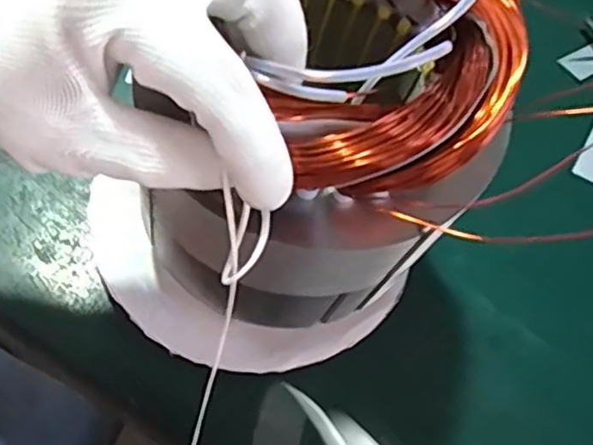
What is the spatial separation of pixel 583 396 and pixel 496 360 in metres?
0.060

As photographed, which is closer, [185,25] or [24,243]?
[185,25]

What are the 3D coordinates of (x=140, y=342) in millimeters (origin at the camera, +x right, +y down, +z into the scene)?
(-96, 73, 366)

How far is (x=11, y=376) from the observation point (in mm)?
543

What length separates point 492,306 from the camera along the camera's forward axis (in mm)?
420

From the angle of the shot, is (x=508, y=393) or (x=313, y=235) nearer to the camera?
(x=313, y=235)

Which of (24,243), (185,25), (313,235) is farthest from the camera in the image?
(24,243)

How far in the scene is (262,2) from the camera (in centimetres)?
20.4

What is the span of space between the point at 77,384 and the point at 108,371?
24mm

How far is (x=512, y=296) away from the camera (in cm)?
42.5

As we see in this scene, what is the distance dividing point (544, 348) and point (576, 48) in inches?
9.38

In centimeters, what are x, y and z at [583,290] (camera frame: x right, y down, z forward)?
(17.5, 4.5, 43.4)

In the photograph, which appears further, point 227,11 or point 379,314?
point 379,314

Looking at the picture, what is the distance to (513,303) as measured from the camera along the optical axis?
0.422 meters

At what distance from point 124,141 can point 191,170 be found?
0.024 meters

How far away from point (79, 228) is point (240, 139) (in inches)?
9.27

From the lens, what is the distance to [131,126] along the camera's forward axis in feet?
0.664

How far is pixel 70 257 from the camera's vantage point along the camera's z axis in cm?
38.3

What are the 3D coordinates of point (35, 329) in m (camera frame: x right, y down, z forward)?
(-0.164, 0.066, 0.367)

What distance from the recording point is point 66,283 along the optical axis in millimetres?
375

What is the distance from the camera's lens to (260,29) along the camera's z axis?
0.689 feet

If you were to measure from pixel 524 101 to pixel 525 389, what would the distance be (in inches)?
8.64

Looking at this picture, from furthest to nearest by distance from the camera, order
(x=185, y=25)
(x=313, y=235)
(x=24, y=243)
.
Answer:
(x=24, y=243) > (x=313, y=235) > (x=185, y=25)
